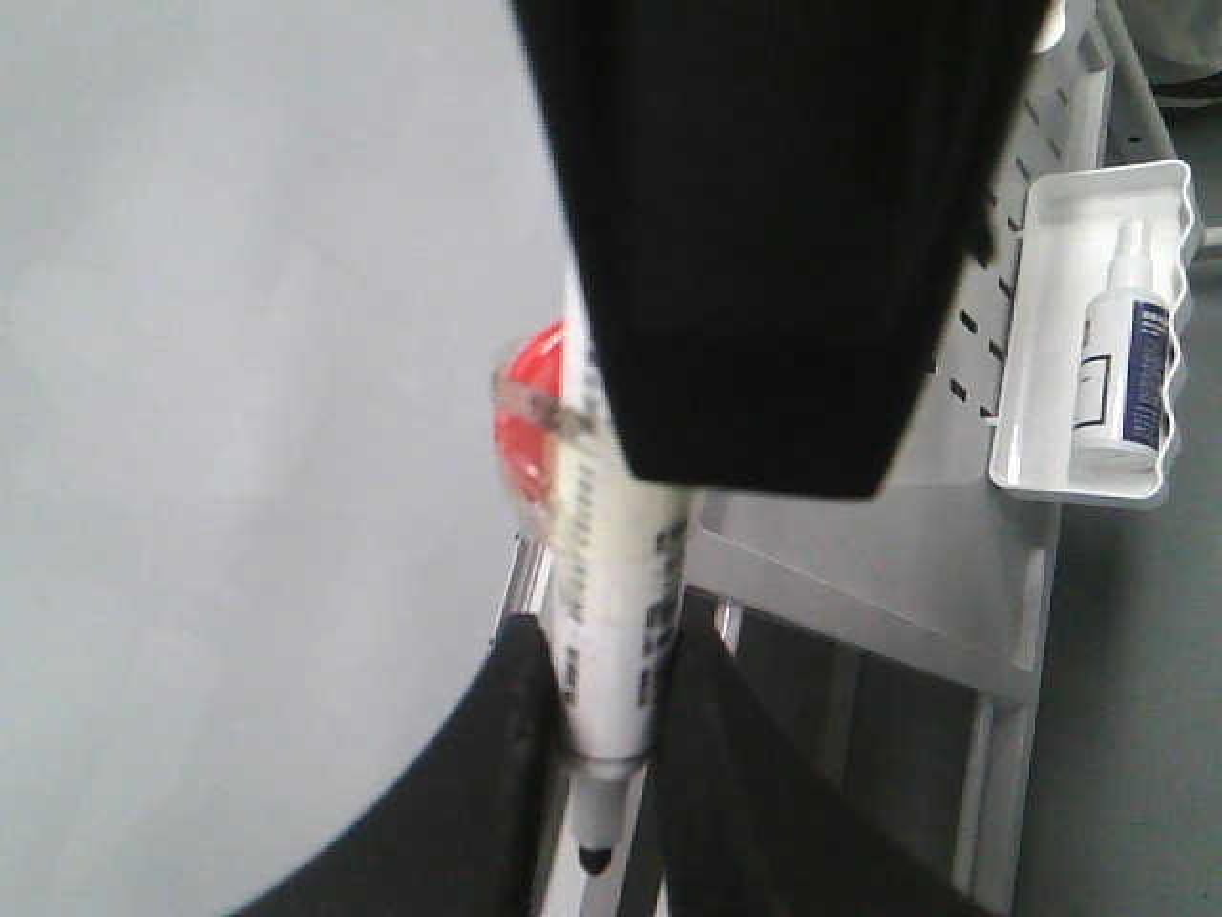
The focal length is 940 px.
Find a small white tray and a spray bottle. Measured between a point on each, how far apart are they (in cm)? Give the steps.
Small white tray: pixel (1039, 449), depth ≈ 51.6 cm
Spray bottle: pixel (1117, 363), depth ≈ 48.6 cm
Difference in the image plane ≈ 5.2 cm
Depth difference = 51.6 − 48.6 = 3.0 cm
Total distance = √(difference in the image plane² + depth difference²) = √(5.2² + 3.0²) = 6.0 cm
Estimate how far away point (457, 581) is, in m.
0.255
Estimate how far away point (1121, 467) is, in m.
0.488
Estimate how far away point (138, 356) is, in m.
0.215
